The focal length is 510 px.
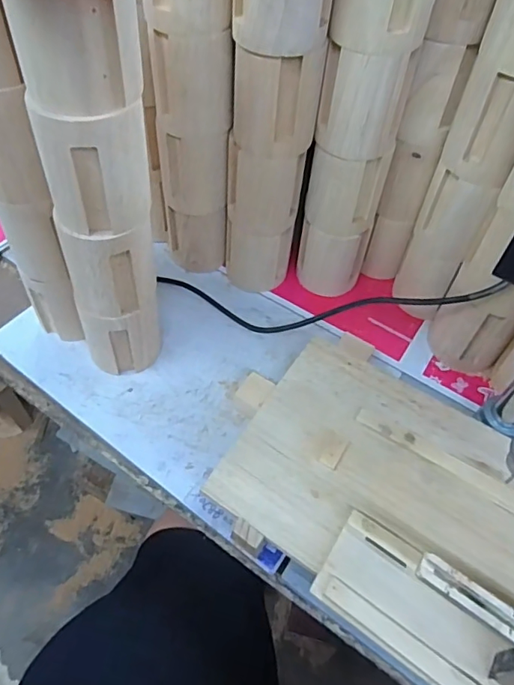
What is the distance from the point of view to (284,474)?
18.54 inches

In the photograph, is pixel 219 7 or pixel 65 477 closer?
pixel 219 7

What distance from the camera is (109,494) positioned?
42.42 inches

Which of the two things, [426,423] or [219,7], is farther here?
[426,423]

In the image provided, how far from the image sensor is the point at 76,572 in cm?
107.4

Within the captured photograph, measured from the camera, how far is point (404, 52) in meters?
0.403

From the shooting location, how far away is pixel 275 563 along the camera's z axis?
0.458m

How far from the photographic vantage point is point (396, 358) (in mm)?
589

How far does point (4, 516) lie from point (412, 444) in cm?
99.7

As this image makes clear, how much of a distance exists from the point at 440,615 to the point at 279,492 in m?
0.152

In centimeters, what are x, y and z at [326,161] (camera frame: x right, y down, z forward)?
(6.9, -18.1, 49.9)

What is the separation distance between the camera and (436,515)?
462 millimetres

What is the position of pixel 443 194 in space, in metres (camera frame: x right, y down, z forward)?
(0.187, -0.148, 0.504)

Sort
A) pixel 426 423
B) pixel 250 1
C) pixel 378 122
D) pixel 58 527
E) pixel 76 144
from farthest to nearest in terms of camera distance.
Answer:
pixel 58 527
pixel 426 423
pixel 378 122
pixel 250 1
pixel 76 144

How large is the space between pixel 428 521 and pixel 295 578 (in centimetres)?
12.5

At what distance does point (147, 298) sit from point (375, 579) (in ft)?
1.032

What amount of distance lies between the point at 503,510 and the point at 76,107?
0.475 metres

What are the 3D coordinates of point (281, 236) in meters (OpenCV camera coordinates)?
(0.028, -0.121, 0.570)

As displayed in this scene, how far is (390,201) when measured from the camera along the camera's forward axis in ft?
1.853

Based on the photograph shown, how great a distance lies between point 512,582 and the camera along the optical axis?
1.433 ft

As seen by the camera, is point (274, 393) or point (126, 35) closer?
point (126, 35)

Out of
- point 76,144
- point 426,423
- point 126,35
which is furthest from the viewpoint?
point 426,423

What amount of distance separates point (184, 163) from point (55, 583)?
3.085ft
